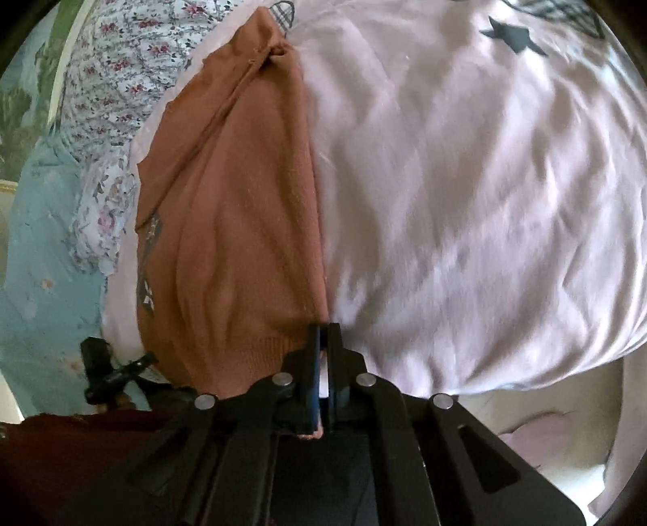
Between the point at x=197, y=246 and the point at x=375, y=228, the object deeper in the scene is the point at x=197, y=246.
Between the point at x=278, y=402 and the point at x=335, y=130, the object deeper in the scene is the point at x=335, y=130.
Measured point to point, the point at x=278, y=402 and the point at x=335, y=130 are 0.142 m apart.
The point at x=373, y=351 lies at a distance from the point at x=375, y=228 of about 0.061 m.
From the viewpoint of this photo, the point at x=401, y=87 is 0.115 m away.
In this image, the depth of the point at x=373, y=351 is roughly 0.120 m.
